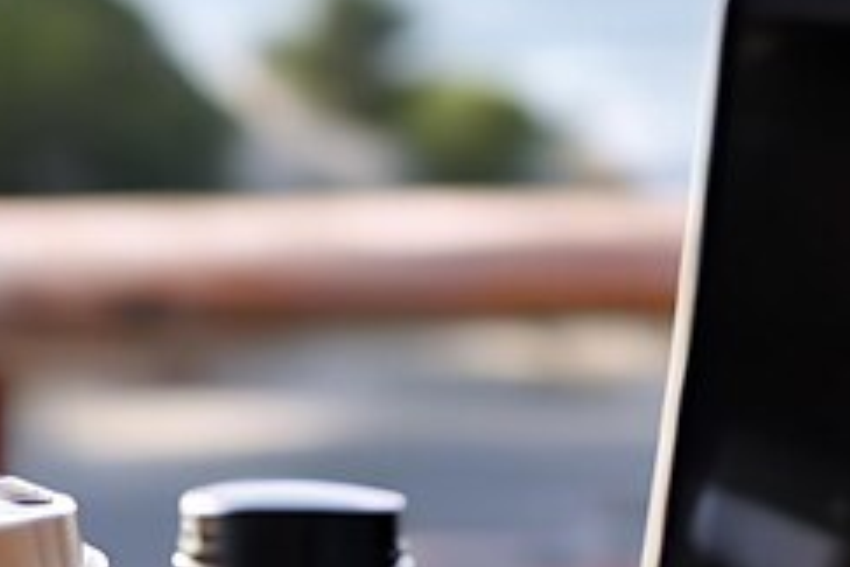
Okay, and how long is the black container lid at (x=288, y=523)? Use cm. 5.0 cm
